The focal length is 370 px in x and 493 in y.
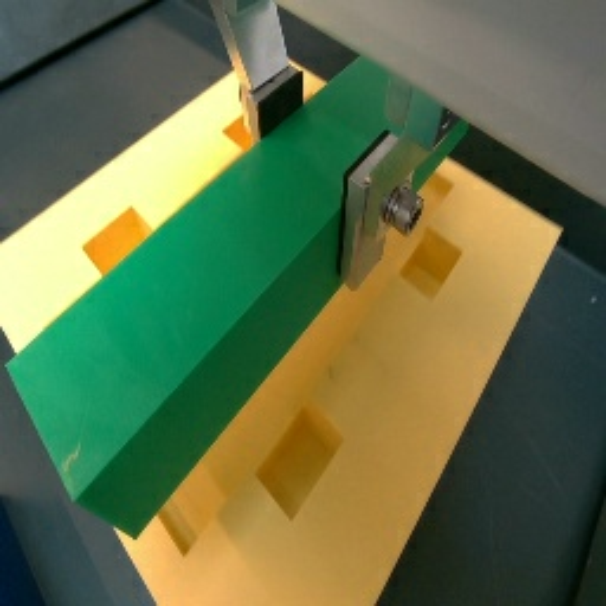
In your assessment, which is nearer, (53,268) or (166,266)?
(166,266)

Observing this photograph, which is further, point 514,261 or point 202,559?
point 514,261

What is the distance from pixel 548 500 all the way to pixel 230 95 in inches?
10.57

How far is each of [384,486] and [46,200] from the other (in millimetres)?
304

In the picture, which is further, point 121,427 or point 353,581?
point 353,581

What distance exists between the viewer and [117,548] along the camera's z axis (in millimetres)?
183

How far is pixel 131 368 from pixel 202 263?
2.9 cm

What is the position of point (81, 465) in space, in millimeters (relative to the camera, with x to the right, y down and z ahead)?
(-48, 27, 82)

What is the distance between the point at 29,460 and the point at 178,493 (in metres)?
0.11

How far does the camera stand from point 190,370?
92 mm

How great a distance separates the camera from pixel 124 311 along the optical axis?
0.327 ft

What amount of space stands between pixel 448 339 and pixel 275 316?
98mm

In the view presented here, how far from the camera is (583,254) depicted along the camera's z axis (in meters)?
0.26

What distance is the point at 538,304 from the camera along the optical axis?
0.24 meters

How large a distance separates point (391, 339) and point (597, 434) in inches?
5.35

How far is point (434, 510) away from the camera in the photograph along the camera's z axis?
0.623 ft

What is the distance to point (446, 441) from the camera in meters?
0.15

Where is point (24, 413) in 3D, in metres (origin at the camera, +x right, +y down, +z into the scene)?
(-0.160, 0.049, 0.215)

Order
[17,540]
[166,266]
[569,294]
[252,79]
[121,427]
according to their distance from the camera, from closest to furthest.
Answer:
[121,427] → [166,266] → [252,79] → [17,540] → [569,294]

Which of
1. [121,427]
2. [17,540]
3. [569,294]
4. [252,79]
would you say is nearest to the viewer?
[121,427]

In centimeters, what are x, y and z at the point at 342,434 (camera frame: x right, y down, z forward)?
(1.9, 4.1, 15.3)

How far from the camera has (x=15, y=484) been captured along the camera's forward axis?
198 millimetres

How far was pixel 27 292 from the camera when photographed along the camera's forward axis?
7.39 inches
